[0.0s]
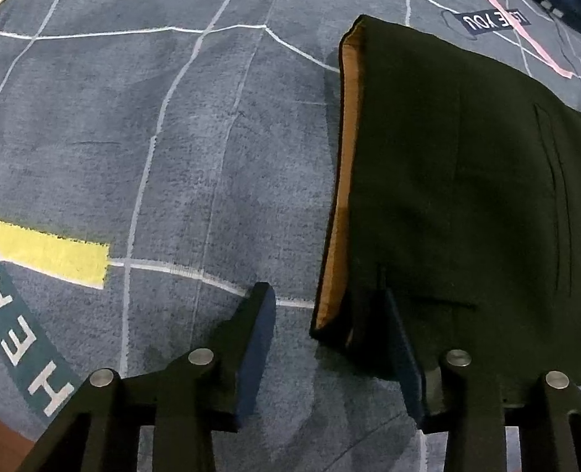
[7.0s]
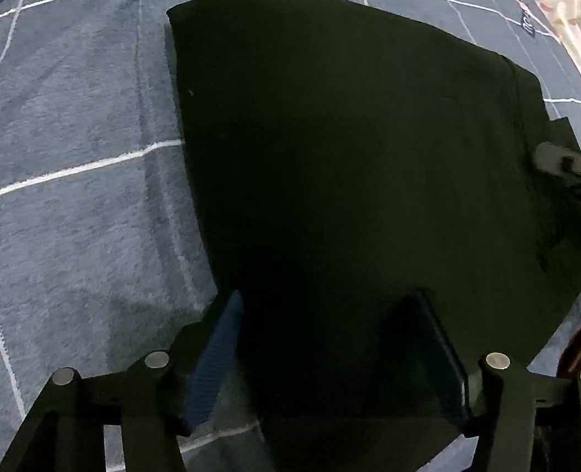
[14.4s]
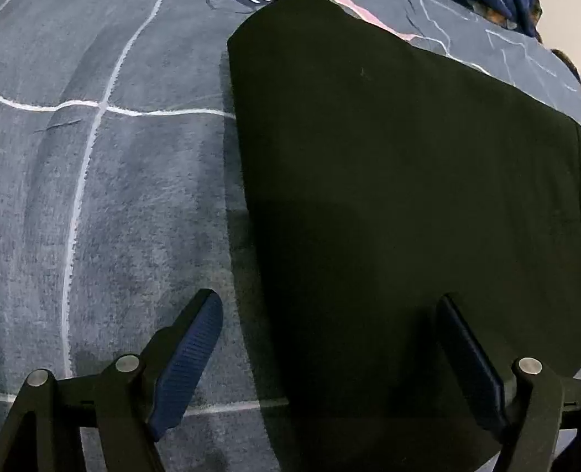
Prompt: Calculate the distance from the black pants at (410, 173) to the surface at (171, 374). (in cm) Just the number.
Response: 12.9

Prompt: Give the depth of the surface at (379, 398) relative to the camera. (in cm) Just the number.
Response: 11.0

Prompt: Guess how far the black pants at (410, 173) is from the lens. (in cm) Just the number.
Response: 15.0

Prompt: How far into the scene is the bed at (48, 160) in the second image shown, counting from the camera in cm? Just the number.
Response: 12.1

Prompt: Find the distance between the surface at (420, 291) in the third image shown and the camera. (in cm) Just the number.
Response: 12.8

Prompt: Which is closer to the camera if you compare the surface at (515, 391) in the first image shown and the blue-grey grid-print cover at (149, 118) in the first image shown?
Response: surface at (515, 391) in the first image shown

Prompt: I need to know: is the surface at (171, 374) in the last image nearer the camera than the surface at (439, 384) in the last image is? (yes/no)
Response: Yes

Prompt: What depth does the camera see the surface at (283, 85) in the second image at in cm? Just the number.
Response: 12.7

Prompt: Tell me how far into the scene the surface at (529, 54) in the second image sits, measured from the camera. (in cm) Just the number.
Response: 29.3

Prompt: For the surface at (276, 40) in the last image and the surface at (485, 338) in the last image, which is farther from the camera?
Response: surface at (276, 40) in the last image

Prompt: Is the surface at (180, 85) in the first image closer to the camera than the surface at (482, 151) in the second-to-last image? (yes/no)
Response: Yes

